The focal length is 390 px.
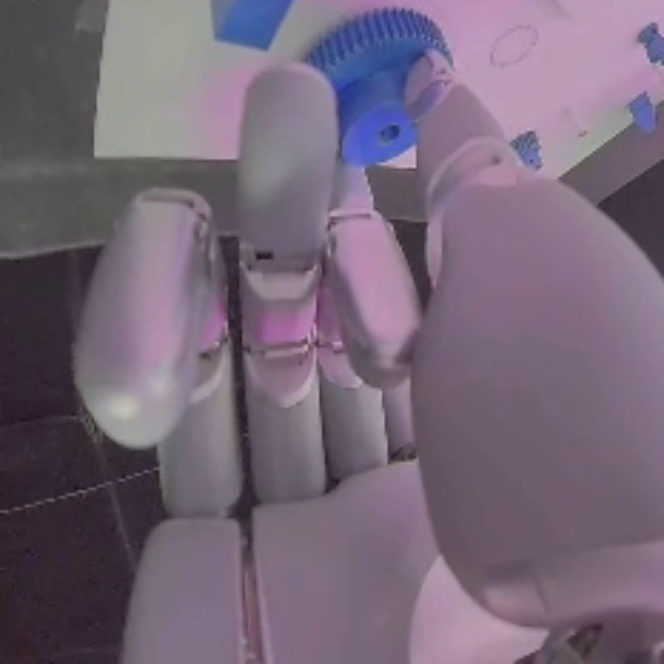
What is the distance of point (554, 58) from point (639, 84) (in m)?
0.13

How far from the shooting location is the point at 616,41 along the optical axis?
13.8 centimetres

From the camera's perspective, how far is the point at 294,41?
10.6 centimetres

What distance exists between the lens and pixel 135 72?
0.326ft

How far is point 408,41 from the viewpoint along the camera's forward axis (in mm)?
99

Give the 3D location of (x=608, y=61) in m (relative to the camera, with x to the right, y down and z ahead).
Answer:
(0.156, -0.124, 0.156)

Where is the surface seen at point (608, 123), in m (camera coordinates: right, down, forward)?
(0.230, -0.137, 0.243)

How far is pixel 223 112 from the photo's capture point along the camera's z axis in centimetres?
12.8

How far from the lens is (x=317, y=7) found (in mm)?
96

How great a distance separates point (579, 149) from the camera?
28.4cm

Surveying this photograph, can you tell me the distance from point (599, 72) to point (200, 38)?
21.8cm

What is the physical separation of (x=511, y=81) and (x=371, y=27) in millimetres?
99

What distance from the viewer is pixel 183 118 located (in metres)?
0.12

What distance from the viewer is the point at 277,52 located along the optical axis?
0.358 ft

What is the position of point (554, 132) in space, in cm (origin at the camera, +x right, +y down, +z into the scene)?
(15.8, -11.4, 22.8)

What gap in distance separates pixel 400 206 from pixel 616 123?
21.4 centimetres
